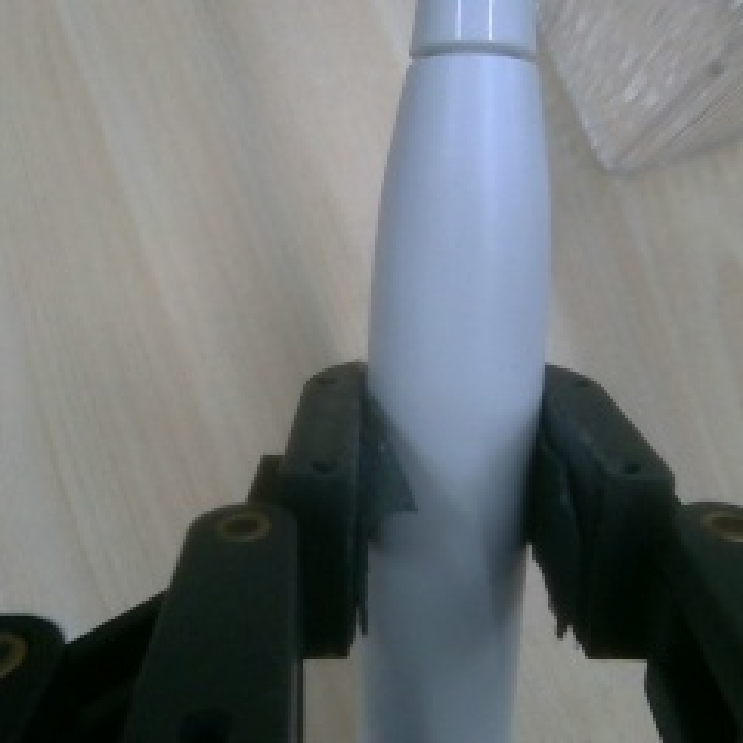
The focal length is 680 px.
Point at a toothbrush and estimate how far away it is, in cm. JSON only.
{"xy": [459, 301], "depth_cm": 8.4}
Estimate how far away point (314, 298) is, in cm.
17.3
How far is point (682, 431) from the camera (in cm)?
17.8
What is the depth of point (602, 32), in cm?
16.0
